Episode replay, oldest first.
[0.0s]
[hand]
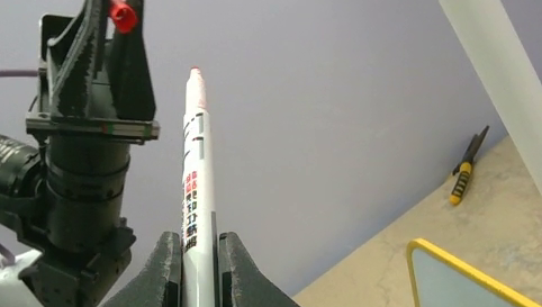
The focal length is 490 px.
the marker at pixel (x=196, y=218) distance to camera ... 138 mm.
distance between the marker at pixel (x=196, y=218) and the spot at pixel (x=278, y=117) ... 627 mm.
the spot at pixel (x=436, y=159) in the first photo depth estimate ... 831 mm.
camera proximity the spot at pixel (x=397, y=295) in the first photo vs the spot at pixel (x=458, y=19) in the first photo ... The spot at pixel (x=458, y=19) in the first photo.
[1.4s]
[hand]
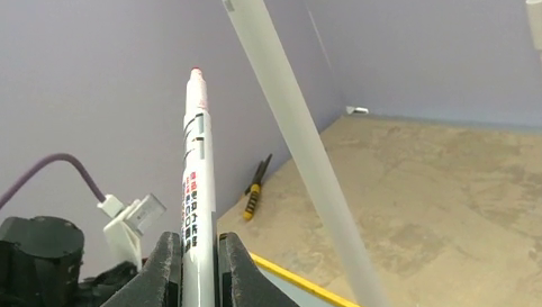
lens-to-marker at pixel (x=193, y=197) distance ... 147 mm.
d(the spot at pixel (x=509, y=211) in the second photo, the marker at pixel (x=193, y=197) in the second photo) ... 559 mm.
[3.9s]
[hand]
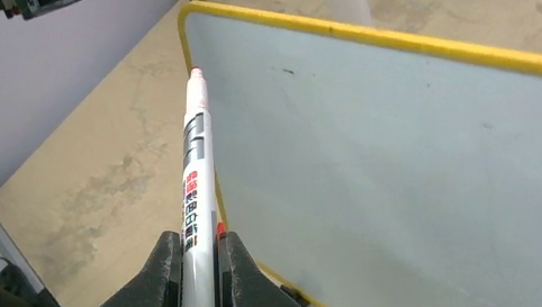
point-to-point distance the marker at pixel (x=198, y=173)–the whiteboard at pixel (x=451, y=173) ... 122 mm.
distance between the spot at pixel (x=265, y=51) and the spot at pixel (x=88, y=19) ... 516 mm.
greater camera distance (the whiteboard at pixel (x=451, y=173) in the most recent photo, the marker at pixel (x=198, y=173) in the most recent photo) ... The whiteboard.
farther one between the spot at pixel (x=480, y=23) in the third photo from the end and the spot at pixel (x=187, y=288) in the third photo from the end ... The spot at pixel (x=480, y=23) in the third photo from the end.
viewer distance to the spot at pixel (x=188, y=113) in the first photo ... 178 mm.
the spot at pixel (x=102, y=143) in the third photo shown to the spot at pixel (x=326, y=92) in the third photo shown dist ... 440 mm.
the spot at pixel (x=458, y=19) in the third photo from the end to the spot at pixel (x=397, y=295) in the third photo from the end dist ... 451 mm.
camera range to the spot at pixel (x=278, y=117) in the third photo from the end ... 760 mm.
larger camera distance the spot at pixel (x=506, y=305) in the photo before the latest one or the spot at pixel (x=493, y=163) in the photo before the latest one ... The spot at pixel (x=493, y=163) in the photo before the latest one.
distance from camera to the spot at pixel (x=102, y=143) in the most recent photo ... 616 mm.
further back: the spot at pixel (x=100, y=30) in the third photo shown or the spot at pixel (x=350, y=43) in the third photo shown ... The spot at pixel (x=100, y=30) in the third photo shown.
